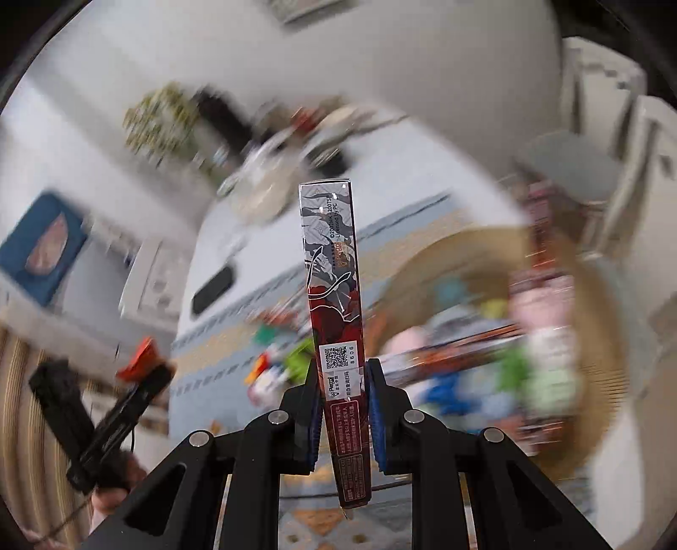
Between the long narrow printed packet at (334, 288) and the red bag at (142, 356), the nearer to the camera turns out to be the long narrow printed packet.
The camera sees the surface at (472, 147) at a depth of 37.0in.
The estimated distance from the long narrow printed packet at (334, 288) to the surface at (242, 411) is 14.7in.
